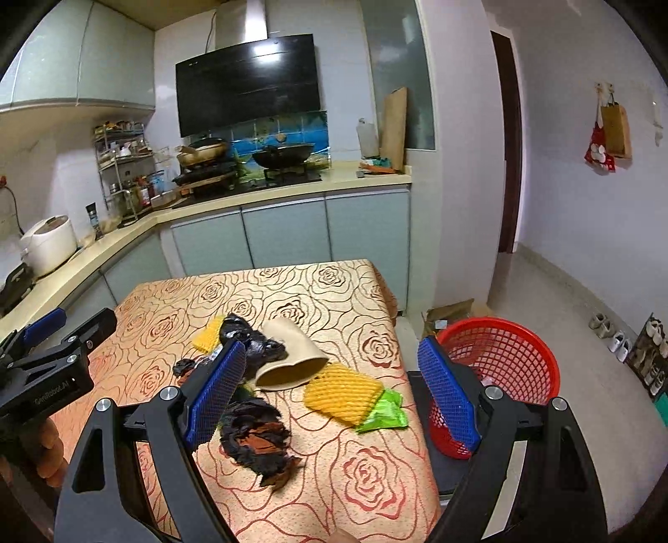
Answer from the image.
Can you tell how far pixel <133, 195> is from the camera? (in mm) Pixel <133, 195> sits about 1007mm away.
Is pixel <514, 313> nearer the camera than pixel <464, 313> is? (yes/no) no
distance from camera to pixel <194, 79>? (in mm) About 1000mm.
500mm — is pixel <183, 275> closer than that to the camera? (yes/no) no
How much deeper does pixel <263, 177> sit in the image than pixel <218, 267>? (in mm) Estimated 196mm.
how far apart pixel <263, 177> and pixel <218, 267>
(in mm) Around 562mm, point to point.
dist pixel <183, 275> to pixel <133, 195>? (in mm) They're about 533mm apart.
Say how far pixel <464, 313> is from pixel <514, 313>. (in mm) About 563mm apart.
